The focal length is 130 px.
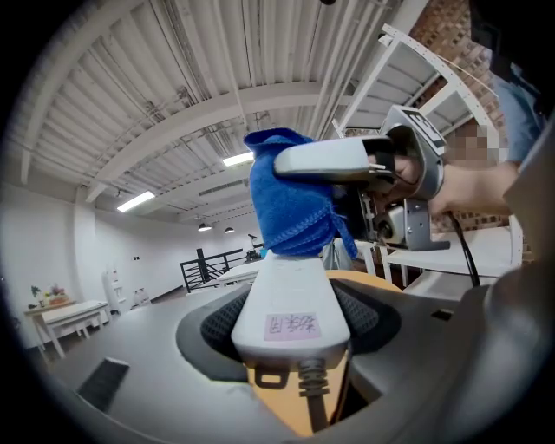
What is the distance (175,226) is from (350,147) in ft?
17.128

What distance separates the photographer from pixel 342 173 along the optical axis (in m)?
0.084

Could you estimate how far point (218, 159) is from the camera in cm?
240.7

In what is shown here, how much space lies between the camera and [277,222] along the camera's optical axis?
96 millimetres

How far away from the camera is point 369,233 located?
4.45 inches

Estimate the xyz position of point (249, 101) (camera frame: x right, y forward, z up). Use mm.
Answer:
(-396, 1149, 1330)

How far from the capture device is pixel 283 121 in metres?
1.969

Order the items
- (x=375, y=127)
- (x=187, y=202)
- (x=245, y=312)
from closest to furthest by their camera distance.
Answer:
(x=245, y=312), (x=375, y=127), (x=187, y=202)

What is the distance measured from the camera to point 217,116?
4.016ft

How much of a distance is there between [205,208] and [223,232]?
106.6 cm

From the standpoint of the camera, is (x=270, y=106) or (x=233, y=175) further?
(x=233, y=175)

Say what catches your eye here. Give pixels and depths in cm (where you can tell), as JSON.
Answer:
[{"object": "white power strip", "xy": [290, 295], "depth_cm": 8.2}, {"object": "cord", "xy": [313, 408]}]

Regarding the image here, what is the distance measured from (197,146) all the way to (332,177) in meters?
2.694

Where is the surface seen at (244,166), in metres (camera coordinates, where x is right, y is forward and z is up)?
(-0.909, 2.825, 1.201)

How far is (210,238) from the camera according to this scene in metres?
4.523

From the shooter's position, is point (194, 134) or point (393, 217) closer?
point (393, 217)

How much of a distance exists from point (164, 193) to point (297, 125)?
356.1 cm

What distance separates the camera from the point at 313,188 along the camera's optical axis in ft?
0.310
